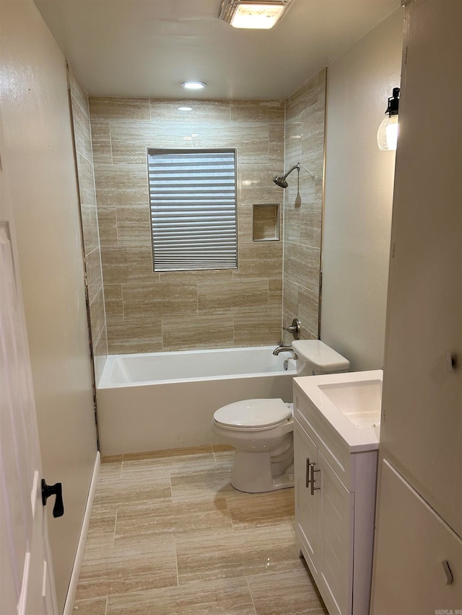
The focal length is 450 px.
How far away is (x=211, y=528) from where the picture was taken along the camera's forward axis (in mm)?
2385

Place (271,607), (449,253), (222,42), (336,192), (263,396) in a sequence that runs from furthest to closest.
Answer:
1. (263,396)
2. (336,192)
3. (222,42)
4. (271,607)
5. (449,253)

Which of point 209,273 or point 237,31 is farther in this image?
point 209,273

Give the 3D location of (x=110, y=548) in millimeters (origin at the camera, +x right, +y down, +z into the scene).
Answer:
(-608, 1213, 2250)

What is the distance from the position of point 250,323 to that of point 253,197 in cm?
109

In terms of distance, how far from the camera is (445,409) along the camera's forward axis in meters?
1.06

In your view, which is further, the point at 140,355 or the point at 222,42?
the point at 140,355

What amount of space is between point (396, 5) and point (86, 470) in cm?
277

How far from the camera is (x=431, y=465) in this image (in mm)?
1140

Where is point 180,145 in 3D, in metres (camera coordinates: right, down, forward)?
(-0.40, -1.30, 3.58)

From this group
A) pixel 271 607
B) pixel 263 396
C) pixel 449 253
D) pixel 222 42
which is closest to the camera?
pixel 449 253

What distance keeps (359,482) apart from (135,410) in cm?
198

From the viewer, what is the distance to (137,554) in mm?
2207

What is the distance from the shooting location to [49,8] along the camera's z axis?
6.29 ft

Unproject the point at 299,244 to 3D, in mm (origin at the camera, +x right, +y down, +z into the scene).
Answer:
(529, -487, 3432)

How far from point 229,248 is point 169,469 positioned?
6.07 feet

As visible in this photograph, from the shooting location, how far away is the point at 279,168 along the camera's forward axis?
3.73 meters

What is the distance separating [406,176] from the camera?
3.92 feet

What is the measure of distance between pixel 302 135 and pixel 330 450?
243 cm

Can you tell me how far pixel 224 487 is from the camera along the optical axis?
108 inches

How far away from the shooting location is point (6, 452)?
79 centimetres

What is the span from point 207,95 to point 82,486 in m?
2.84

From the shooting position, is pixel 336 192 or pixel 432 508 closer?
pixel 432 508
